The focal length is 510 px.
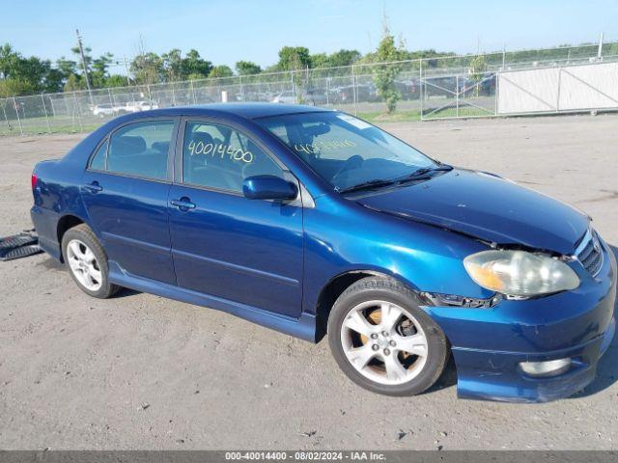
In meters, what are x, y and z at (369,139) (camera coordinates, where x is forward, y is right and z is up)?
(4.14, 0.49, 0.75)

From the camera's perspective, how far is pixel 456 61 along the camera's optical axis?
2122 centimetres

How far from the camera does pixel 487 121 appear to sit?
1902cm

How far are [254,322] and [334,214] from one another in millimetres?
1022

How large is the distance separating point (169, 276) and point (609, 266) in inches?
118

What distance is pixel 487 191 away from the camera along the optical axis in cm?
345

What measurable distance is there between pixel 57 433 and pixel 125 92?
103 feet

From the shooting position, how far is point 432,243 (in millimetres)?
2707

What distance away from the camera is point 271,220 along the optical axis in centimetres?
320

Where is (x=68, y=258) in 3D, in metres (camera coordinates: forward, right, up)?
(4.73, -2.24, -0.26)

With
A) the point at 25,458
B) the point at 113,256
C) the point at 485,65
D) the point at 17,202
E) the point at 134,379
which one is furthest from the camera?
the point at 485,65

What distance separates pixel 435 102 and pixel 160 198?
66.6ft

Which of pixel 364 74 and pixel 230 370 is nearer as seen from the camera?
pixel 230 370

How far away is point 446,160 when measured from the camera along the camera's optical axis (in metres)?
10.5

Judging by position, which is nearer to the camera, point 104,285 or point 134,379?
point 134,379

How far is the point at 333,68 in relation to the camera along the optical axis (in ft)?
75.7

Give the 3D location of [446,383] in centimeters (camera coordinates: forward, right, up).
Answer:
(305, 82, -91)

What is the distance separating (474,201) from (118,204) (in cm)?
271

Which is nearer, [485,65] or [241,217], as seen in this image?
[241,217]

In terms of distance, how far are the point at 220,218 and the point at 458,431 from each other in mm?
1943

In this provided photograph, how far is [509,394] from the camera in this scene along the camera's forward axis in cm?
263

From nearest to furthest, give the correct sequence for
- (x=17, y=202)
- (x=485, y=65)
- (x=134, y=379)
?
(x=134, y=379) → (x=17, y=202) → (x=485, y=65)

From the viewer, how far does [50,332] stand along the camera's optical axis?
403cm
